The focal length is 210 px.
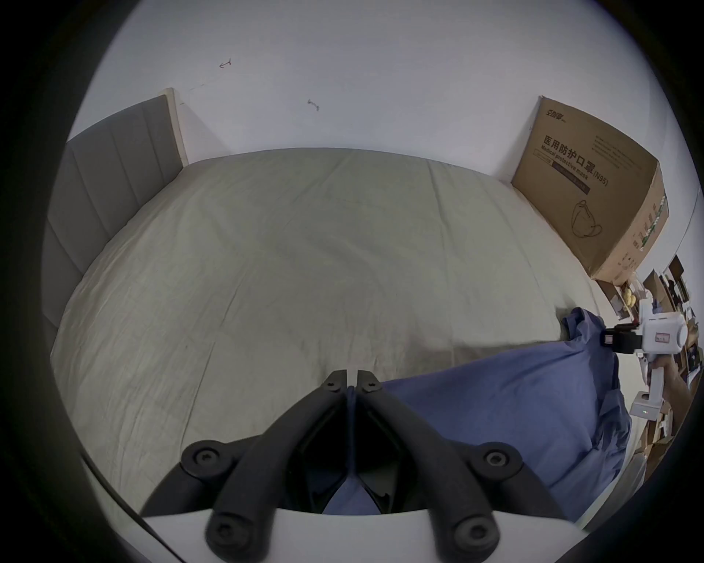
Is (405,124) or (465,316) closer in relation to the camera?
(465,316)

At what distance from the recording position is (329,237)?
0.338 meters

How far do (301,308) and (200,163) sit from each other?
0.879 m

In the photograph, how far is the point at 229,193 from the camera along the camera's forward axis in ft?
1.418

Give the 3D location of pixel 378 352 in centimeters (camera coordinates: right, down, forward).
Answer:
(2.9, 7.9, 22.5)

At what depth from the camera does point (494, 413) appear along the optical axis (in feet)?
0.542

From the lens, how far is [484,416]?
164 mm

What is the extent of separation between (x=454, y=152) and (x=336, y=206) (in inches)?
26.05

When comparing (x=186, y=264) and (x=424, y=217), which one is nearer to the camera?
(x=186, y=264)

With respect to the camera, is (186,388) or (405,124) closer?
(186,388)

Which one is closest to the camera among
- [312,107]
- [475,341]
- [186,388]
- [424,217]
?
[186,388]

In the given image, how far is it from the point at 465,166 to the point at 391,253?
743mm

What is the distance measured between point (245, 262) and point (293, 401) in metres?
0.216

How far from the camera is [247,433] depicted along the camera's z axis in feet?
0.511

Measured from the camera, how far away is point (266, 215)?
37.0cm

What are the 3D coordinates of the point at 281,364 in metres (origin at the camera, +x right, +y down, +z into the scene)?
(-0.077, 0.090, 0.207)

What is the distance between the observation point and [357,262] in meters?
0.307

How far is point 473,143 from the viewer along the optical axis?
641 millimetres

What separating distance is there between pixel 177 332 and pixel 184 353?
0.124 feet

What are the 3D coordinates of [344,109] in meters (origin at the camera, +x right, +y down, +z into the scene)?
(-0.030, -0.622, 0.579)

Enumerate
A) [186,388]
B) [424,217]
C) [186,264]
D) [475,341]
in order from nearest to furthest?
[186,388]
[475,341]
[186,264]
[424,217]

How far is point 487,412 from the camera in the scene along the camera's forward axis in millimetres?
166
